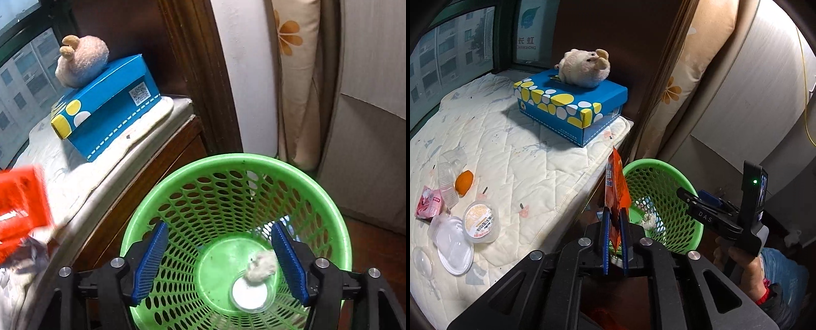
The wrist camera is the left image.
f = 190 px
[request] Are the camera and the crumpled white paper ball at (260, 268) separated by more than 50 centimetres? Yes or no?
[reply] no
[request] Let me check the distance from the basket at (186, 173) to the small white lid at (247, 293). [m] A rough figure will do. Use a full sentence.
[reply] The basket at (186, 173) and the small white lid at (247, 293) sit about 0.26 metres from each other.
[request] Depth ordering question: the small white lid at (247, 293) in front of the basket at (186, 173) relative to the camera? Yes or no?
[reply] no
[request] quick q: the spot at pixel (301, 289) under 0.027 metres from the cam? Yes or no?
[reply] no
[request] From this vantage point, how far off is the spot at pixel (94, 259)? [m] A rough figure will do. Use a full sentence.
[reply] The distance from the camera to the spot at pixel (94, 259) is 0.23 metres.
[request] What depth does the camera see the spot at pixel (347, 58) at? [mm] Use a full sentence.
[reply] The camera sees the spot at pixel (347, 58) at a depth of 255 millimetres.
